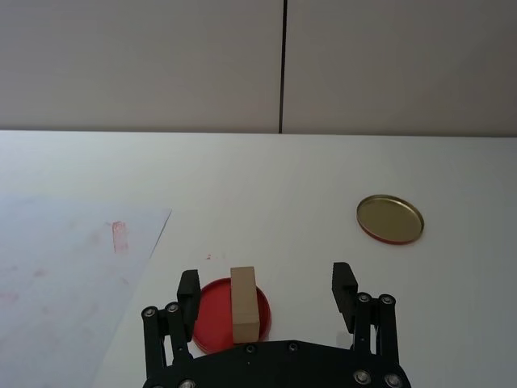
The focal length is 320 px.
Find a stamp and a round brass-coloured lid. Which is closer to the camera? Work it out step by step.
Stamp: at (245, 304), depth ≈ 21.8 cm
Round brass-coloured lid: at (390, 219), depth ≈ 32.9 cm
Depths: 21.8 < 32.9
Answer: stamp
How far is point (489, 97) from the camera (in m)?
0.407
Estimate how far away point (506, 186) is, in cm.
36.9
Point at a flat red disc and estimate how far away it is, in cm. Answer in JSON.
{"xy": [212, 322], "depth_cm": 24.7}
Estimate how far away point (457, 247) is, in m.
0.304
